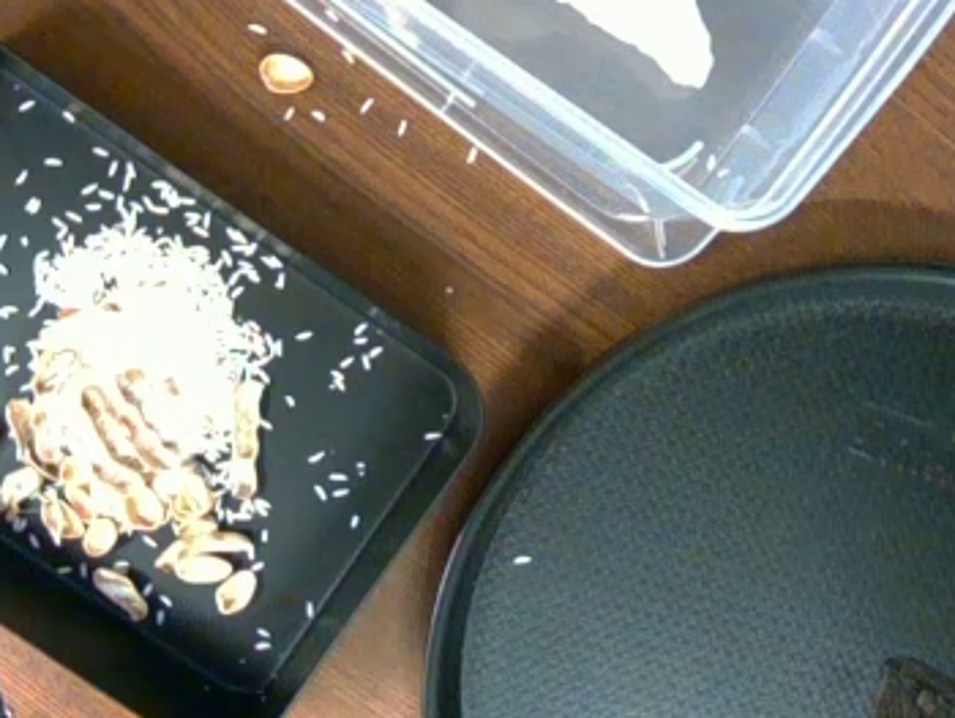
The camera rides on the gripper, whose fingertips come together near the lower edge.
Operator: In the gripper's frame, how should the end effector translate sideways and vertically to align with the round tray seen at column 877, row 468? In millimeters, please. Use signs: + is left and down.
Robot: (-183, 120)
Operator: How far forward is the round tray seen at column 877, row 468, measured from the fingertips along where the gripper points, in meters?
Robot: 0.255
